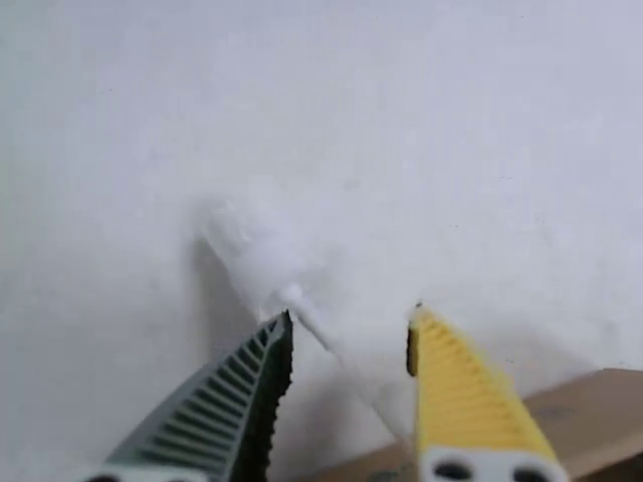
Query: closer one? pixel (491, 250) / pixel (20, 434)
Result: Pixel (20, 434).
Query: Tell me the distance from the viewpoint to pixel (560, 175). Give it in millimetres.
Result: Roughly 166 mm.
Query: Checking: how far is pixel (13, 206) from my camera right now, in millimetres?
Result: Roughly 139 mm.
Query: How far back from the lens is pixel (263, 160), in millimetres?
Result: Roughly 154 mm.
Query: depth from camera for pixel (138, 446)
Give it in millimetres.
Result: Roughly 82 mm.
